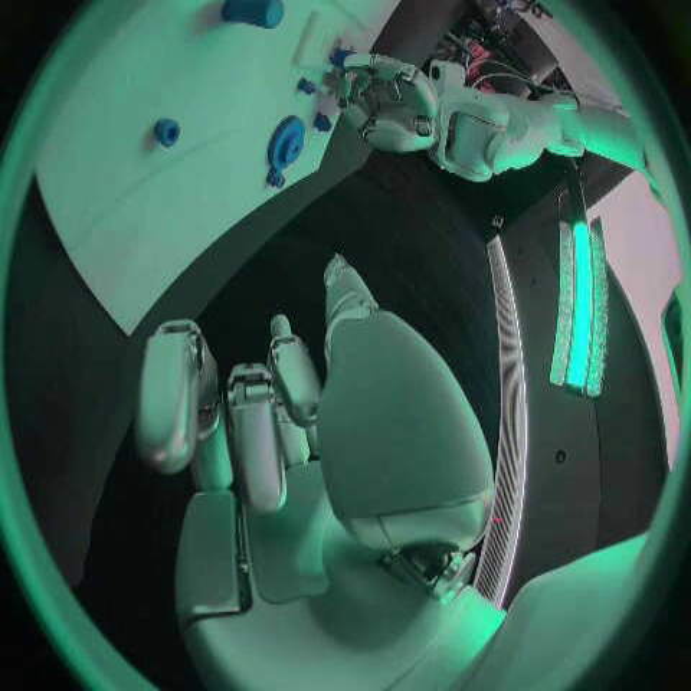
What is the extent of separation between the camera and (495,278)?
1676mm

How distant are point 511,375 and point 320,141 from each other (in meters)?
1.68

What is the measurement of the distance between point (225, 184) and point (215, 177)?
0.069 ft

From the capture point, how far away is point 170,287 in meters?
0.17

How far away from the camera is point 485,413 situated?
1.01m

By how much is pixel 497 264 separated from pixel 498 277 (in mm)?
210

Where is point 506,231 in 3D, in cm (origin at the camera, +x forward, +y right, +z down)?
(185.7, 221.2, -123.1)

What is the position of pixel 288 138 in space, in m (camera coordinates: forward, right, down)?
(0.178, -0.064, -0.201)

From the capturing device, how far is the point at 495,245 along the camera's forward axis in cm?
190.0

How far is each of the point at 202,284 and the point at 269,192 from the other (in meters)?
0.15

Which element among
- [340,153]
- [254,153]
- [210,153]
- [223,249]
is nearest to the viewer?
[210,153]

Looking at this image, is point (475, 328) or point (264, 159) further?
point (475, 328)

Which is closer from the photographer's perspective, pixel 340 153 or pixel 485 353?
pixel 340 153

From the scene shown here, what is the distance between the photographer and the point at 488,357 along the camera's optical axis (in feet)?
3.90

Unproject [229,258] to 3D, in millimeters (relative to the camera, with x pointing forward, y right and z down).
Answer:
(269, -180, -112)

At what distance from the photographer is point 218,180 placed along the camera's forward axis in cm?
14.4

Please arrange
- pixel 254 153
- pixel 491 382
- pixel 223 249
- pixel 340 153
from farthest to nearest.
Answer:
pixel 491 382, pixel 340 153, pixel 223 249, pixel 254 153

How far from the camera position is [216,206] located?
0.547ft

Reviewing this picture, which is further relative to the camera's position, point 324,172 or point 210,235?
point 324,172

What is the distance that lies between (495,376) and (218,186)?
1.68 metres

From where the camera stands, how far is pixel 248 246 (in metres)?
0.31

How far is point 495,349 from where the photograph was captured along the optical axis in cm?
128.8

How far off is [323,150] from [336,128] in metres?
0.04
